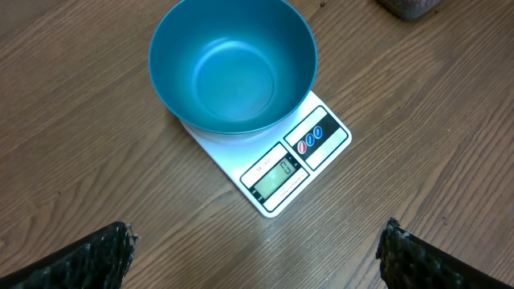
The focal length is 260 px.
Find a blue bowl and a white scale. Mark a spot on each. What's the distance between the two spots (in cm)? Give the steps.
Blue bowl: pixel (233, 55), depth ≈ 32.4 cm
White scale: pixel (271, 160), depth ≈ 31.2 cm
Offset across the image ≈ 13.7 cm
Depth offset = 32.4 - 31.2 = 1.2 cm
Straight-line distance = √(offset across the image² + depth offset²) = √(13.7² + 1.2²) = 13.8 cm
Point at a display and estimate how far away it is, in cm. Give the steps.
Pixel: (277, 176)
Edge pixels: (259, 192), (290, 164)
Size in the image = √((290 - 259)² + (192 - 164)²) = 42 px
Real size ≈ 5.0 cm
Depth = focal length · real size / size in the image = 260 · 5.0 / 42 = 31.0 cm
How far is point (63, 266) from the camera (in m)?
0.065
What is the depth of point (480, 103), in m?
0.367
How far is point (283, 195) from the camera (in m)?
0.307
